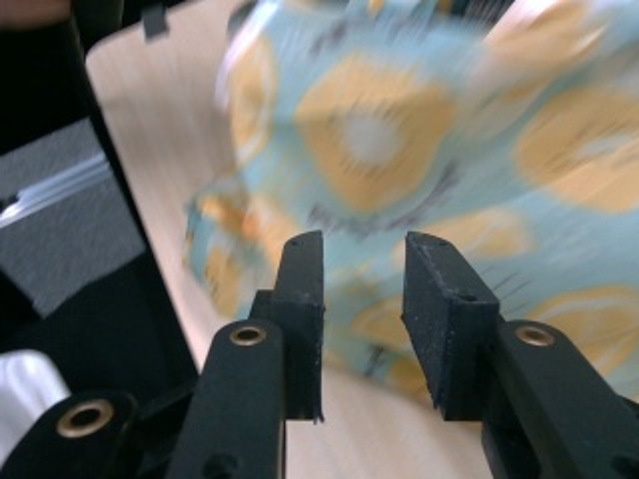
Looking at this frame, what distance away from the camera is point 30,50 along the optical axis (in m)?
1.026

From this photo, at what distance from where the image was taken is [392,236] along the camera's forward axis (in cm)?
15.3

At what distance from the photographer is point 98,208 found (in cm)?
115.4

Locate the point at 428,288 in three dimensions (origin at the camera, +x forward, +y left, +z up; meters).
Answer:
(0.085, -0.022, -0.010)

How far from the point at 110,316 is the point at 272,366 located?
0.978 feet

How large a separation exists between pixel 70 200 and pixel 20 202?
15.7 centimetres

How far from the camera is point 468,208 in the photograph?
0.145 metres

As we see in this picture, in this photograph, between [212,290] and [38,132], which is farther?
[38,132]

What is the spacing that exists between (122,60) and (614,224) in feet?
1.197

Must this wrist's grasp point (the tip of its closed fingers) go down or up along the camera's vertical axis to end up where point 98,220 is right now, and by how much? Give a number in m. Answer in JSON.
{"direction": "up", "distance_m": 0.056}

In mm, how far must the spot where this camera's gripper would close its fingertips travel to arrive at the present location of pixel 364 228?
46

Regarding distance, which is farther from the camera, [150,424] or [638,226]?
[638,226]

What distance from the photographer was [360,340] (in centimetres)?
16.3

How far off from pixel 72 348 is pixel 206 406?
1.008ft

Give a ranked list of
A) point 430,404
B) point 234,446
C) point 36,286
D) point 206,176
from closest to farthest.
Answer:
1. point 234,446
2. point 430,404
3. point 206,176
4. point 36,286

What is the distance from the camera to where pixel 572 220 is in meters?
0.130

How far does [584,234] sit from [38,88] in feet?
4.271

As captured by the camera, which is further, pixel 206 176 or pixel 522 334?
pixel 206 176

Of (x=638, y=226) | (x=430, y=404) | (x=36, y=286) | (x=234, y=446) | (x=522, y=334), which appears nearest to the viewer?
(x=234, y=446)

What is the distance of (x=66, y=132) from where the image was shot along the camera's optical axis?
1.333 m

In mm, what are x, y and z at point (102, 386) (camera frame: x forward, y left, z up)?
(293, 145, -99)

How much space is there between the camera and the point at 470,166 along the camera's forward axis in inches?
5.51

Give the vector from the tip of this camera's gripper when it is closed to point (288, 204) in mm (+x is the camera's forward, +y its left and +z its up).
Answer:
(52, 22, 20)

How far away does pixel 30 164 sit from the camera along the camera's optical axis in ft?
4.224

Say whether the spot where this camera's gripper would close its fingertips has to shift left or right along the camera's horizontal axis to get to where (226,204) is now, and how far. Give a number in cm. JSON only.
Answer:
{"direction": "left", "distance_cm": 5.2}

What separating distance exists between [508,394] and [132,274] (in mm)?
327

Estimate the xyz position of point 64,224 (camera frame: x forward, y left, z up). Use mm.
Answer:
(1143, 667, 39)
